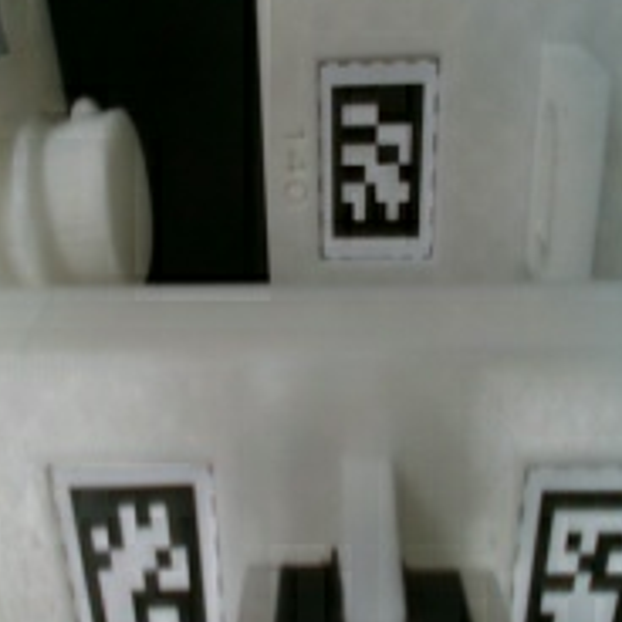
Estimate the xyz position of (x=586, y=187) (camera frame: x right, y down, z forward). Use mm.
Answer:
(51, -13, 98)

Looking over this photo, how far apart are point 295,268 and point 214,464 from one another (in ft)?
0.170

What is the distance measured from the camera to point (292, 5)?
0.112 m

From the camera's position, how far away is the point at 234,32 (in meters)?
0.126

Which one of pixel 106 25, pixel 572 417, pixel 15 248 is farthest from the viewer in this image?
pixel 106 25

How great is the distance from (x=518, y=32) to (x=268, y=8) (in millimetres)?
52

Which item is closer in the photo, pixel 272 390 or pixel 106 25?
pixel 272 390

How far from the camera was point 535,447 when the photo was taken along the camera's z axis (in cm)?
7.4

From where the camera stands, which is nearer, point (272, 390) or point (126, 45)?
point (272, 390)

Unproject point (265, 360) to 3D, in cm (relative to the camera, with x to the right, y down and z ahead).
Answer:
(-0.6, 0.4, 7.3)

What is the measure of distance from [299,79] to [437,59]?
2.9cm

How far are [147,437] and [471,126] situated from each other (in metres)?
0.077

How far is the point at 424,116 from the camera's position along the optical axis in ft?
0.378

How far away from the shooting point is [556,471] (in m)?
0.075

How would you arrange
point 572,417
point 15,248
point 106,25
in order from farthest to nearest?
1. point 106,25
2. point 15,248
3. point 572,417

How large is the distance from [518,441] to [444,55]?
0.183ft

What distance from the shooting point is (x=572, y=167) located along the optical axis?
0.098 metres

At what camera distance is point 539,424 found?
2.87 inches

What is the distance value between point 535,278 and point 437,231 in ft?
0.071

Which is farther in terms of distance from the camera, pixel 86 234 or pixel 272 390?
pixel 86 234

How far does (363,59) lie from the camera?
113mm

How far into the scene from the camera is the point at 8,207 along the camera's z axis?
99 millimetres

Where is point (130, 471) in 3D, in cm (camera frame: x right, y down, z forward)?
(-2.6, 1.3, 7.8)
